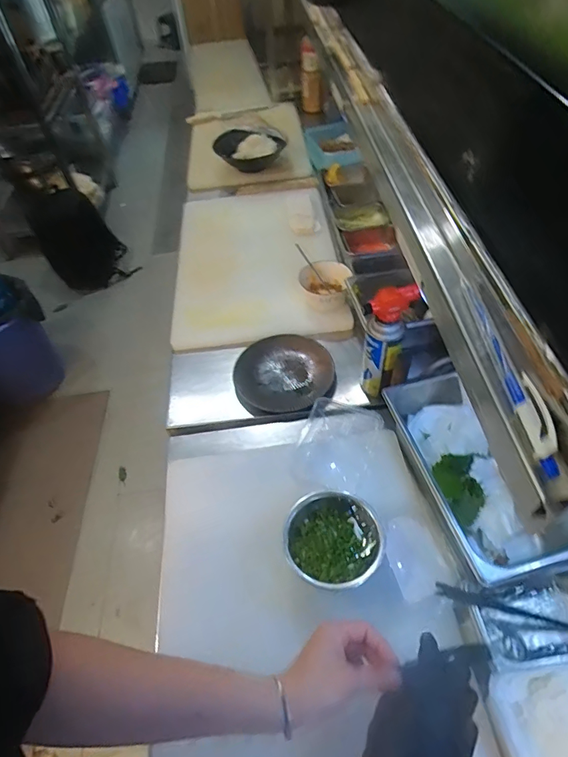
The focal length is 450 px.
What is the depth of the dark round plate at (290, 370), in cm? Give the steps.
Edges: (232, 375), (336, 375)
Physical size ≈ 21.0 cm
Apparent size = 336 - 232 = 104 px
Depth = focal length · physical size / apparent size = 450 · 21.0 / 104 = 90.9 cm
